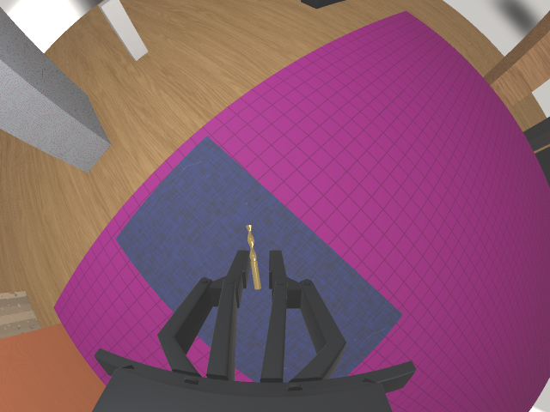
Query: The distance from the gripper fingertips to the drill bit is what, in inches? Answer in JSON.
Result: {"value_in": 3.3}
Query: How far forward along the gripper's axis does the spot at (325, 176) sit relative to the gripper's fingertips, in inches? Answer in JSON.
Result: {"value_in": 4.8}
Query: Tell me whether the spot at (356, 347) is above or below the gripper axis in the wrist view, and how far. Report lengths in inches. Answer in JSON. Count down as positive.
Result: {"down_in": 6.2}
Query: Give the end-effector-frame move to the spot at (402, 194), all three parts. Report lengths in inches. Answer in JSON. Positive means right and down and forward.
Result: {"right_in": 7.6, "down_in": -1.2, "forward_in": 4.4}
